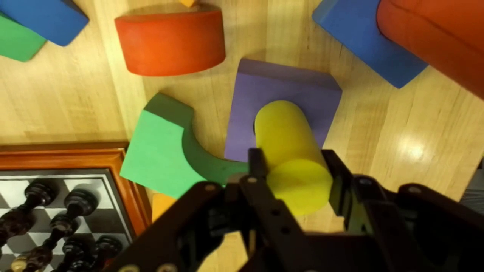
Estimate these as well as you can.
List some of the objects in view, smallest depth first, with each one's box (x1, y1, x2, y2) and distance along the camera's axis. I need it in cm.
1. red cylinder block: [377, 0, 484, 99]; 10.3 cm
2. blue block: [312, 0, 428, 88]; 17.2 cm
3. orange block: [115, 9, 226, 76]; 18.5 cm
4. purple square block: [224, 59, 342, 162]; 19.7 cm
5. blue block: [0, 0, 89, 46]; 21.2 cm
6. green block: [0, 12, 46, 62]; 21.8 cm
7. green block: [121, 93, 248, 198]; 23.3 cm
8. dark wooden chess piece: [0, 182, 57, 248]; 25.2 cm
9. dark wooden chess piece: [24, 189, 98, 272]; 28.0 cm
10. chess board: [0, 169, 134, 272]; 30.7 cm
11. dark wooden chess piece: [90, 235, 123, 272]; 32.0 cm
12. dark wooden chess piece: [54, 238, 90, 272]; 32.2 cm

